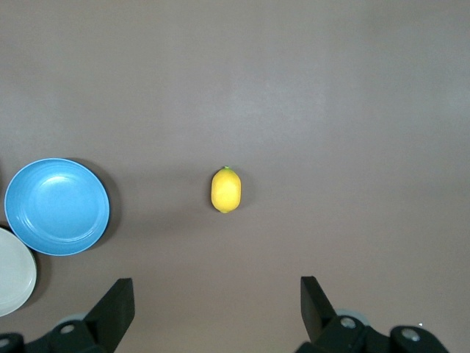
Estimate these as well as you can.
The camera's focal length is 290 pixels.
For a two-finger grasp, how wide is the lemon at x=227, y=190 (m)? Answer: 0.060
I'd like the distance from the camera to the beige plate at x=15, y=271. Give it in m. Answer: 0.577
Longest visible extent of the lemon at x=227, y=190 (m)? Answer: 0.091
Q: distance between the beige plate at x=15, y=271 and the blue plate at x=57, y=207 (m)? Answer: 0.162
